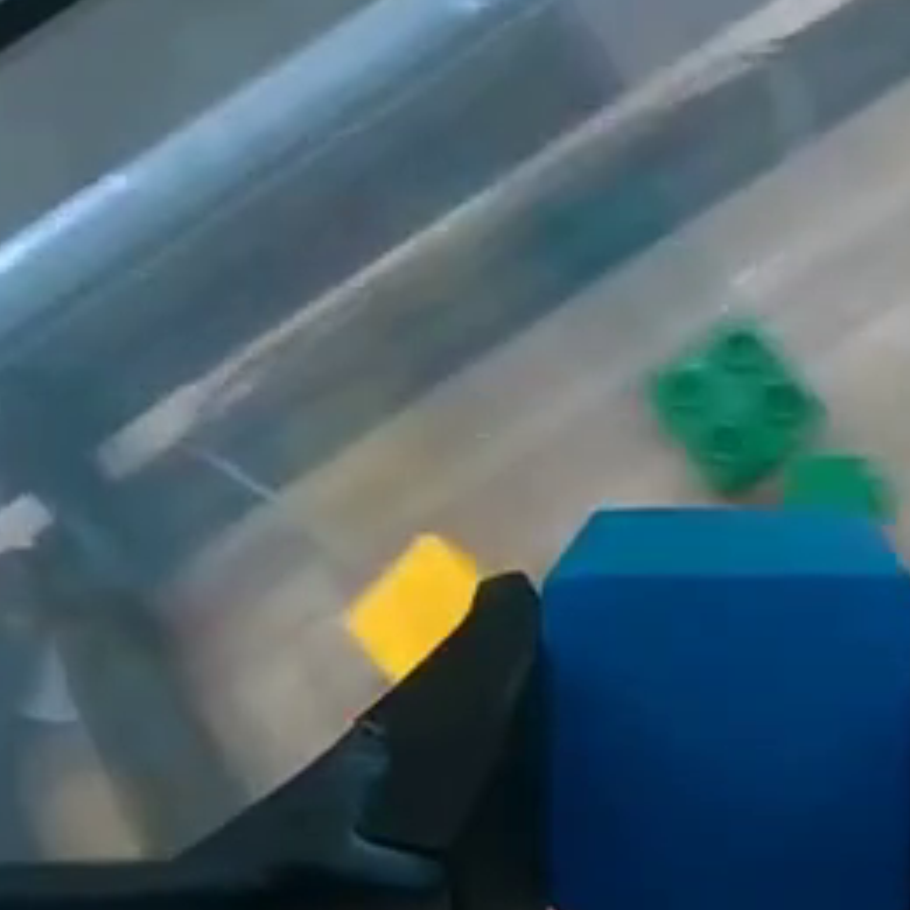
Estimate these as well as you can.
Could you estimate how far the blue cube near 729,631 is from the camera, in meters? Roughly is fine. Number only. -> 0.09
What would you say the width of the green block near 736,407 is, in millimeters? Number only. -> 33
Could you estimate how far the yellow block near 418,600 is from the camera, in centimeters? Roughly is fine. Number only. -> 26
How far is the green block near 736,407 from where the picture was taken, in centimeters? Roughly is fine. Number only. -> 28
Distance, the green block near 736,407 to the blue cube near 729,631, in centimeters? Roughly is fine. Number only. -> 19
